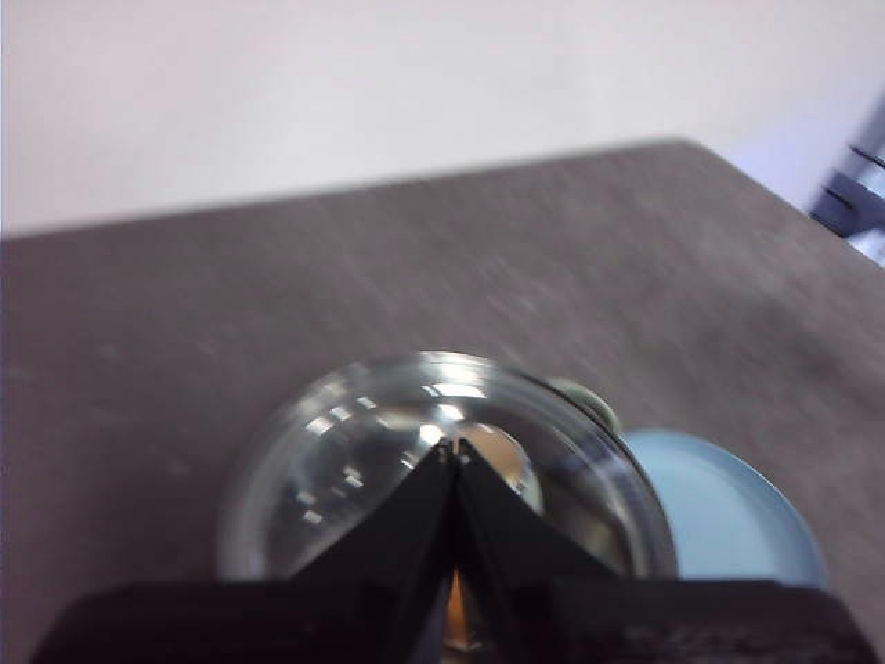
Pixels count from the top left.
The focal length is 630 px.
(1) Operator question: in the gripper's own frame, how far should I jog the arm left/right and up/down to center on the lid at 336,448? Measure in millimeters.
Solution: 70 left, 126 down
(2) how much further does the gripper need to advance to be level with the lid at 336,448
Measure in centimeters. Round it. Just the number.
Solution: 22
